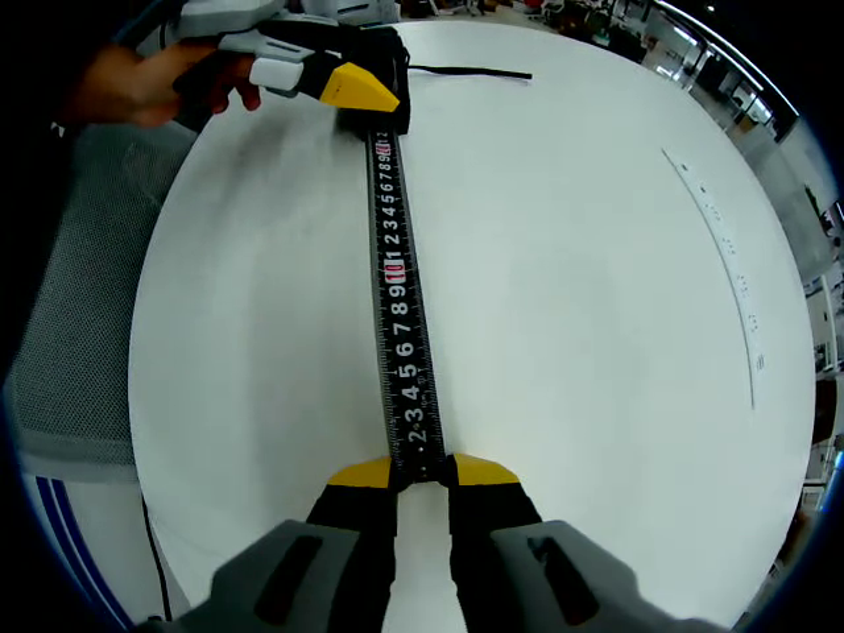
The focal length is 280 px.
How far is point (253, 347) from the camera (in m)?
0.142
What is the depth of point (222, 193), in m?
0.180
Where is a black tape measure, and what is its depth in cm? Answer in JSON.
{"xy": [409, 388], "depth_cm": 11.1}
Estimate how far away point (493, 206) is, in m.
0.158
